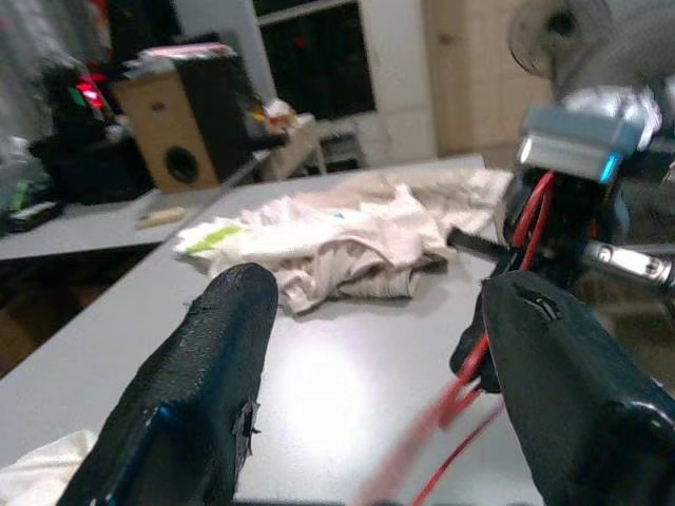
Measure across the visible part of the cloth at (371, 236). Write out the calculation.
True size ≈ 51.8 cm
Endpoints: (200, 261), (489, 220)
Size in pixels = √((489 - 200)² + (261 - 220)²) = 292 px
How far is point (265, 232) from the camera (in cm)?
67.7
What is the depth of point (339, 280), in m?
0.602
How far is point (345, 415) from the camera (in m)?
0.439
